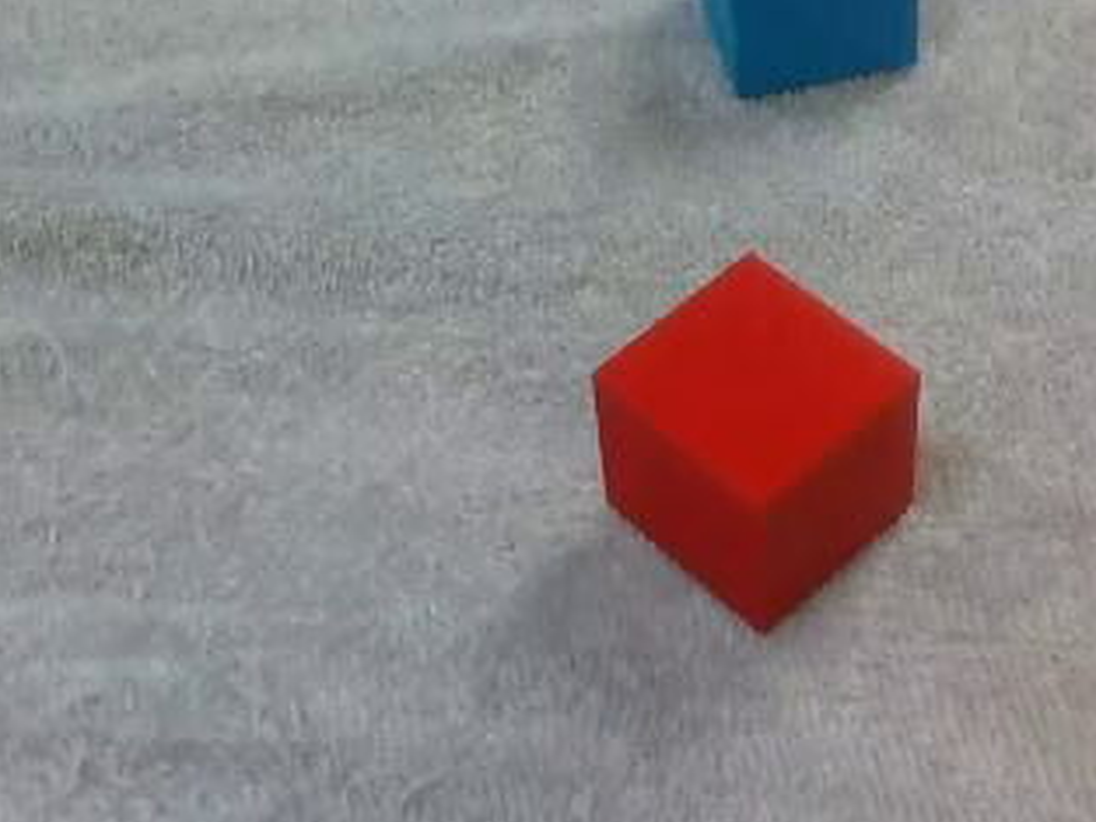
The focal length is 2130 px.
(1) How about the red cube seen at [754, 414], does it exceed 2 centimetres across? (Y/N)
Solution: Y.
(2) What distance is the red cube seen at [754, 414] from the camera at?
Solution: 356 millimetres.
